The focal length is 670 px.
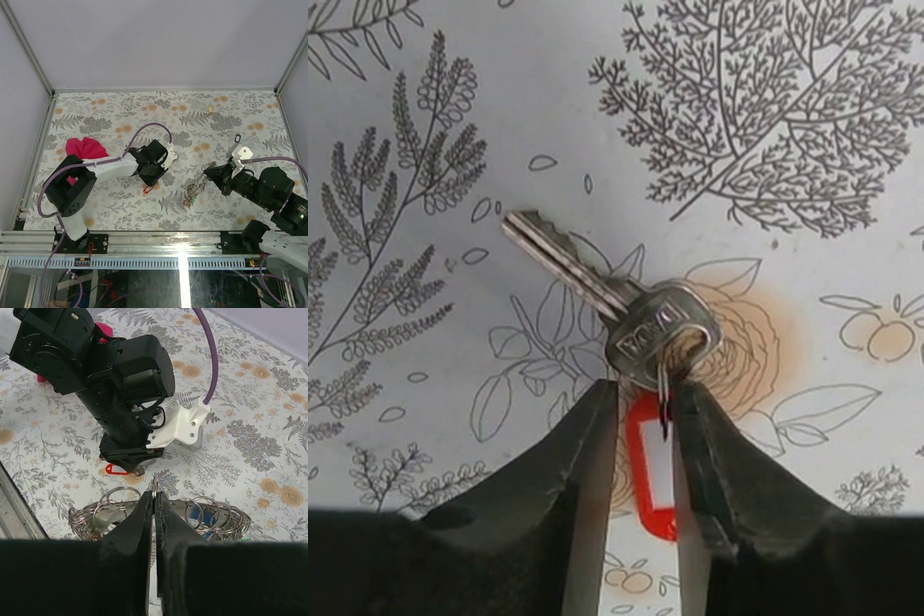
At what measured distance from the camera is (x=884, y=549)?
0.032 meters

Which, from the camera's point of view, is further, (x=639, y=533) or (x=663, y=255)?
(x=639, y=533)

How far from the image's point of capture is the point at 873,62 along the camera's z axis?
0.391 feet

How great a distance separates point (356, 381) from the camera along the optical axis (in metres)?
0.156

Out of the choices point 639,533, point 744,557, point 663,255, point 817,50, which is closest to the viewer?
point 744,557

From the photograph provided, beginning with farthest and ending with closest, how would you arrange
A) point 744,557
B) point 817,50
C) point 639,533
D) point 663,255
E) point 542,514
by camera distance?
point 639,533 → point 663,255 → point 817,50 → point 542,514 → point 744,557

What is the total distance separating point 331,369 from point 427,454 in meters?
0.031

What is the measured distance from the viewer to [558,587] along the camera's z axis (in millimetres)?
60

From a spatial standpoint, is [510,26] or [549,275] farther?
[549,275]

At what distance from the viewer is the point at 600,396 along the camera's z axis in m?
0.130

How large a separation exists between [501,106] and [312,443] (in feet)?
0.315

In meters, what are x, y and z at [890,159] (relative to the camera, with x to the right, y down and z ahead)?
(0.054, -0.029, 0.127)

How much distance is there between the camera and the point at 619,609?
0.190m

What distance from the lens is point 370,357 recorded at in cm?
15.3

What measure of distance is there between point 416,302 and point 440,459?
0.044m

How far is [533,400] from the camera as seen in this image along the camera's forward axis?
157mm

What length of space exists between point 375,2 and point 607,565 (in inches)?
5.71

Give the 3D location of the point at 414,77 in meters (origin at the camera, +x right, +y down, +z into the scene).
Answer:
(-0.037, -0.042, 0.124)

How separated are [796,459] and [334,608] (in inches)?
5.74

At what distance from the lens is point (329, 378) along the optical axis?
156 mm

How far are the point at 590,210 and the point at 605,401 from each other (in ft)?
0.126

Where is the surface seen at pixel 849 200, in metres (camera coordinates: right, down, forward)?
(0.047, -0.022, 0.131)

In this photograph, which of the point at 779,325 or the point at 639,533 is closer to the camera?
the point at 779,325
